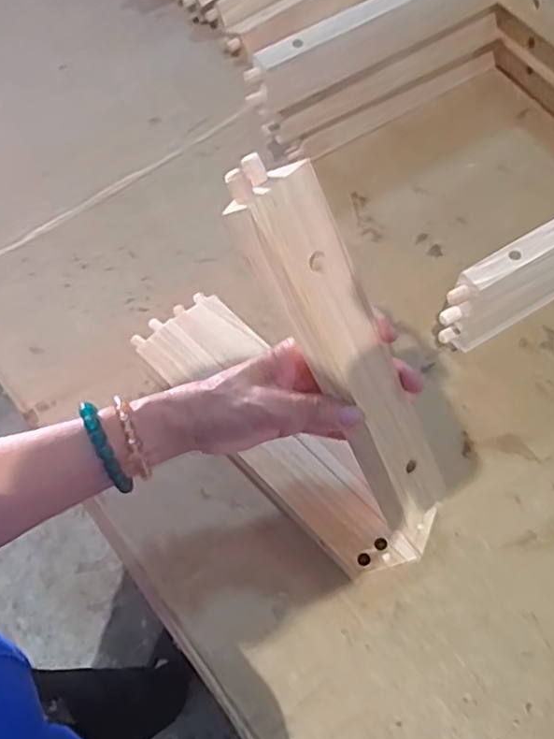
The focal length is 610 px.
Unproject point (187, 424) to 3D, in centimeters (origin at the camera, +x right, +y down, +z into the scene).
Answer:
(-5.4, 3.6, 37.7)

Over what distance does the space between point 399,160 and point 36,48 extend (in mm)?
418

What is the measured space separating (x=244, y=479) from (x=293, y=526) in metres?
0.057

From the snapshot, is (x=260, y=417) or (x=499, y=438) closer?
(x=260, y=417)

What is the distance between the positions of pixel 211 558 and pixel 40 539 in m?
0.946

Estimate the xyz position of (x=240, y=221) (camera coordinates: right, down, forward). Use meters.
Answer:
(-0.017, -0.069, 0.314)

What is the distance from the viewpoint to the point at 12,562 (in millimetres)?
1262

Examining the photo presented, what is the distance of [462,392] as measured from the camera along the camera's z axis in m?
0.525

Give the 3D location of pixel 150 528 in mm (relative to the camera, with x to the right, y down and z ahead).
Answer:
(-100, 128, 478)

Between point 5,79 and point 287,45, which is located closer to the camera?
point 287,45

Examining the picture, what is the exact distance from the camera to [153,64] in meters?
0.736

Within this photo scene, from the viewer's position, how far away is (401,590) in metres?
0.444

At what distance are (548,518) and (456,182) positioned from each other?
348mm

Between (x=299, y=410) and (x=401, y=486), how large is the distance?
0.319 ft

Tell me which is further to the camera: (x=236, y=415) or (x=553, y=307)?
(x=553, y=307)

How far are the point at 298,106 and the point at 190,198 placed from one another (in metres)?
0.135

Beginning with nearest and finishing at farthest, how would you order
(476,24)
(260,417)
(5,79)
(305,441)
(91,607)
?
(260,417)
(305,441)
(476,24)
(5,79)
(91,607)

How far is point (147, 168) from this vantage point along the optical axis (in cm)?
65.9

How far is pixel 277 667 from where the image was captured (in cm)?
42.1

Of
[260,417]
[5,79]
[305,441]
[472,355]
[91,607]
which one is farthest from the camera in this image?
[91,607]

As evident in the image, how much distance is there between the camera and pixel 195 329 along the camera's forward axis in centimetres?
54.9

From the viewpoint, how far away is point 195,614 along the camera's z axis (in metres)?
0.438

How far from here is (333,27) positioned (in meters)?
0.556
